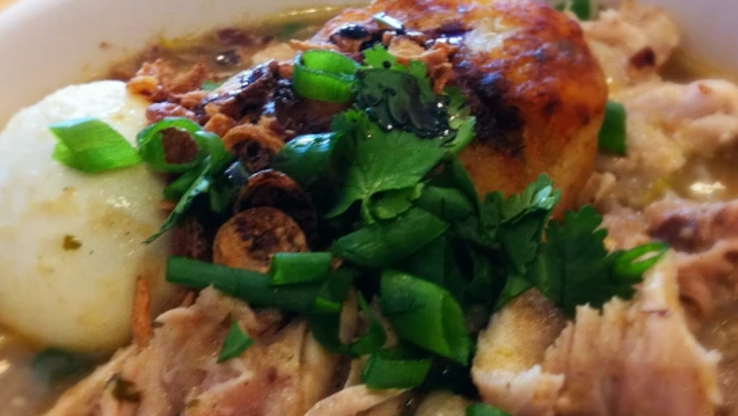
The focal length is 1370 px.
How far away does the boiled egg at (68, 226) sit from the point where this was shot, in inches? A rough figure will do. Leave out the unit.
10
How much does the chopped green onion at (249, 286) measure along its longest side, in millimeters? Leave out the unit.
30
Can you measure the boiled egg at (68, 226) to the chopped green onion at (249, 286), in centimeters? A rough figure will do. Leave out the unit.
4
